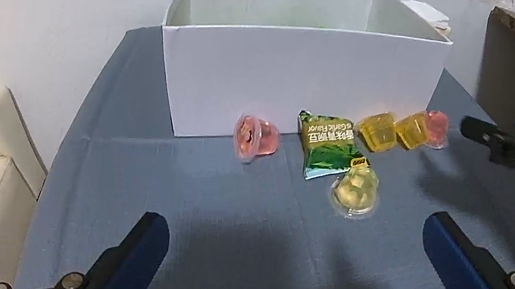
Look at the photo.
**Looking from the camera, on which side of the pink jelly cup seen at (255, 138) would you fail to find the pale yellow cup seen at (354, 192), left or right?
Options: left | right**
left

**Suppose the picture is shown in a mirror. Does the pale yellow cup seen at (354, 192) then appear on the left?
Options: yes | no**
yes

